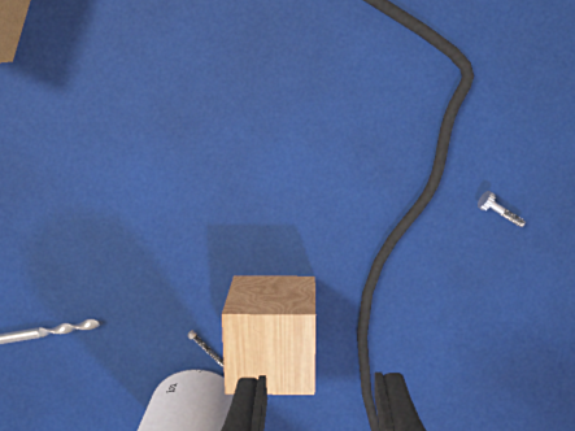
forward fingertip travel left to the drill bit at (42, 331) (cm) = 14.5
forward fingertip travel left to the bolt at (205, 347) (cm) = 14.5
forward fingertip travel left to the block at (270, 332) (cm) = 10.7
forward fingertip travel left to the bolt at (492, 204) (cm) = 14.2
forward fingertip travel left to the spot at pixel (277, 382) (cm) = 10.6
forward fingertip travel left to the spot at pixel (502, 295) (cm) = 14.9
